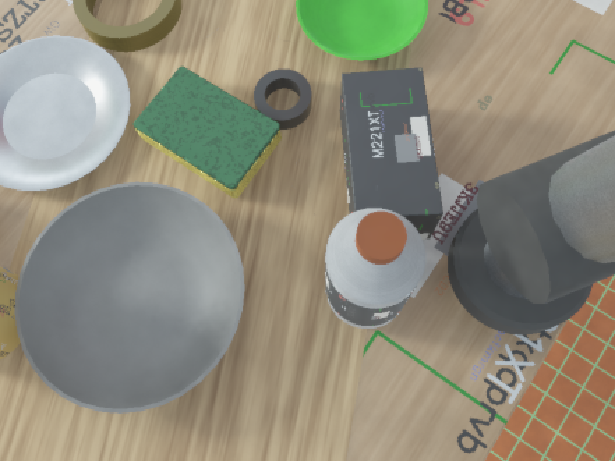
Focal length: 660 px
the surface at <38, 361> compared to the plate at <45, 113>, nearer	surface at <38, 361>
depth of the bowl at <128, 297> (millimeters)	541
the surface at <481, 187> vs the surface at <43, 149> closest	surface at <481, 187>
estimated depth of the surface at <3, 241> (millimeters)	562
